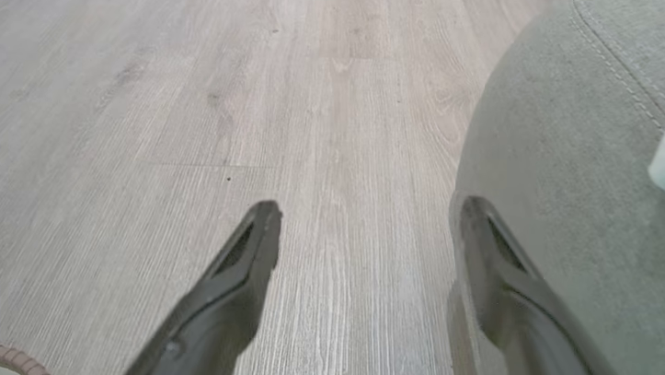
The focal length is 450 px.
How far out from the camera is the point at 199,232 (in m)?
0.58

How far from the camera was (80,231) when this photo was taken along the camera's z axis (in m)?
0.58

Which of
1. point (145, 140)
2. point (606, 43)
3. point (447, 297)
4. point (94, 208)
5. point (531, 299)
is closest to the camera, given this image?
point (531, 299)

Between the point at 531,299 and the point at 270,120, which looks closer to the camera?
the point at 531,299

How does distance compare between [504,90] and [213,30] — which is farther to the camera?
[213,30]

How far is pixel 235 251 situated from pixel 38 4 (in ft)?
3.86

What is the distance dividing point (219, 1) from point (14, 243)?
2.237ft

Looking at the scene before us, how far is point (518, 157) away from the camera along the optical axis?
0.27 metres

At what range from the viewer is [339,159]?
67.5cm

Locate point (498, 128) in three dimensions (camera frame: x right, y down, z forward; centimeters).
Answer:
(11.7, -4.1, 31.3)

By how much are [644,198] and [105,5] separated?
43.75 inches

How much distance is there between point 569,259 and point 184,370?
0.628 ft

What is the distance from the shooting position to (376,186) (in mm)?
637

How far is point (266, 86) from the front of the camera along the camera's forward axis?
800 millimetres

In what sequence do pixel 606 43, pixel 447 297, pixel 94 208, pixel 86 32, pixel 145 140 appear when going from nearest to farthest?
pixel 606 43 < pixel 447 297 < pixel 94 208 < pixel 145 140 < pixel 86 32

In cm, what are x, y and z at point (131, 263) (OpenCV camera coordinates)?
(-22.9, 8.5, 55.5)

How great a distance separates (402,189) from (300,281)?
7.58 inches

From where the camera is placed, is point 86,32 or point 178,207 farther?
point 86,32

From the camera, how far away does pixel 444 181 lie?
0.64 meters

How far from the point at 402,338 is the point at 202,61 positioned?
24.40 inches

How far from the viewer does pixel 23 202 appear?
617 millimetres

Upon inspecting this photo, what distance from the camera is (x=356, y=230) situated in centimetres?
58.4

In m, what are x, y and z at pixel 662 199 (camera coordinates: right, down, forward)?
(0.126, 0.005, 0.166)
